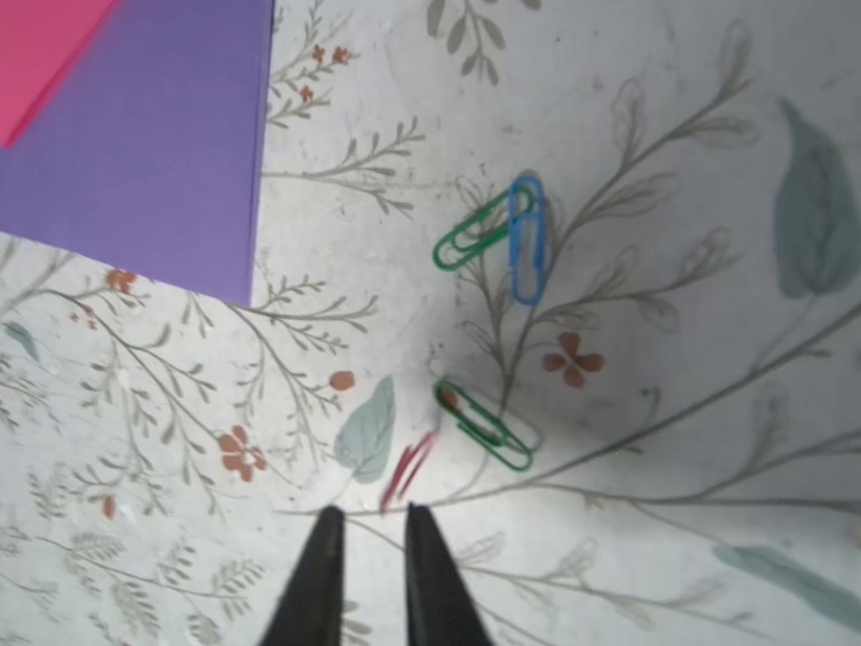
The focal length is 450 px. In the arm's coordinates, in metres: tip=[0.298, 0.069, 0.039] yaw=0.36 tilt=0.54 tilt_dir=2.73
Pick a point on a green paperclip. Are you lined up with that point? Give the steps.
Green paperclip: pixel (495, 441)
Going straight down, the gripper lands at: (427, 463)
Error right in the image ≈ 0.018 m
Error up in the image ≈ 0.009 m
Image right, in the arm's axes = (cos(yaw), sin(yaw)) = (cos(0.36), sin(0.36)) = (0.936, 0.352)
Image up, in the arm's axes = (-sin(yaw), cos(yaw)) = (-0.352, 0.936)
Move = error right × image right + error up × image up = 0.018 × (0.936, 0.352) + 0.009 × (-0.352, 0.936) = (0.014, 0.015) m
New position = tip + move = (0.298, 0.069) + (0.014, 0.015) = (0.312, 0.084) m
Distance to move = √(0.014² + 0.015²) = 0.021 m
Lined up (within 0.02 m)? 0.021 ≥ 0.02, so no
